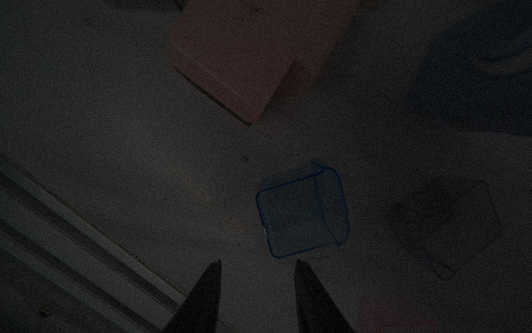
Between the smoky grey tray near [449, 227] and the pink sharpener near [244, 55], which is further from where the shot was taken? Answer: The smoky grey tray.
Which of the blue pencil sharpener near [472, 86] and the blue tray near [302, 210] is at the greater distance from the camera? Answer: The blue tray, I'd say.
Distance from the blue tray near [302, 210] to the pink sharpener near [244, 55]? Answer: 11.7 cm or so.
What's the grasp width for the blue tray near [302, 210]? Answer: I'd put it at 7.3 cm.
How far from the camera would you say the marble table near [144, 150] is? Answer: 13.6 cm from the camera.
